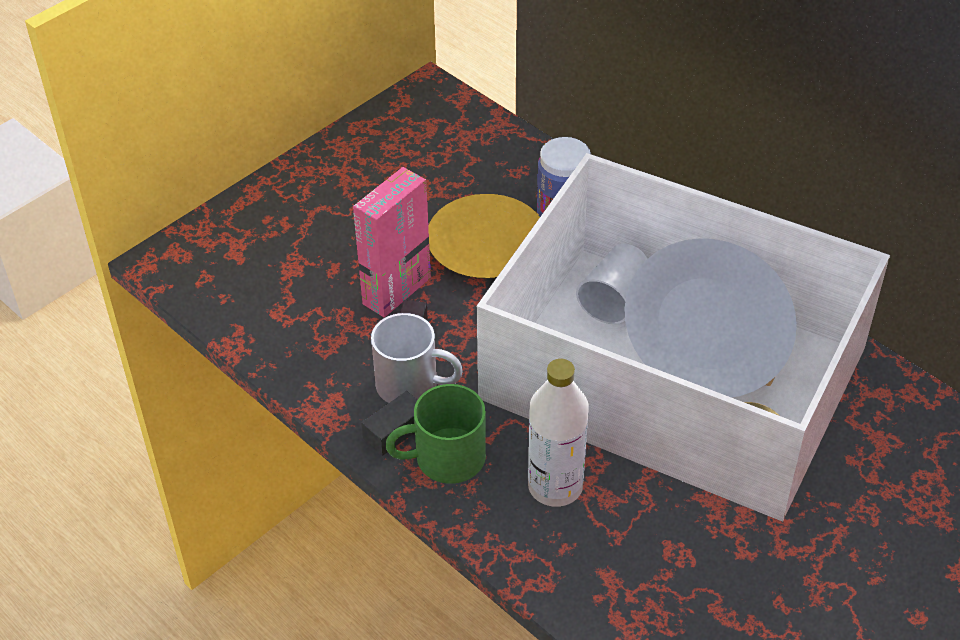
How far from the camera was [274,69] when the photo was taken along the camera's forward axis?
208.3cm

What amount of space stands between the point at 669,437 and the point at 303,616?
107.2 centimetres

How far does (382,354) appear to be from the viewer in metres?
1.815

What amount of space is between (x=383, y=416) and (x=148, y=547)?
1044 millimetres

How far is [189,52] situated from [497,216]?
469mm

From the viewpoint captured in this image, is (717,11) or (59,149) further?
(59,149)

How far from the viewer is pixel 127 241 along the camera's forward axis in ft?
6.731

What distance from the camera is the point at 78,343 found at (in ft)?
9.947

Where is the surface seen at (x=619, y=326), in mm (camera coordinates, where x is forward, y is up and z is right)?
(1955, -8, 181)

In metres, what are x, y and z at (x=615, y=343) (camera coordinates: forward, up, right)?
(1.936, -0.030, 0.174)

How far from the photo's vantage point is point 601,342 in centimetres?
193.7

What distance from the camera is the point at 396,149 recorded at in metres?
2.196

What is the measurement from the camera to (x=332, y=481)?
2.797 metres

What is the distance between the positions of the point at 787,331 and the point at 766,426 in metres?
0.210

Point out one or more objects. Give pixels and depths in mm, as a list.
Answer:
- cup (610,284): 1904 mm
- mug (446,420): 1832 mm

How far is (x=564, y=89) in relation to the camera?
97.85 inches

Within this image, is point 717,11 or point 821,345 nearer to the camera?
point 821,345

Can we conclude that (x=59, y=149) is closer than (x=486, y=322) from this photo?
No
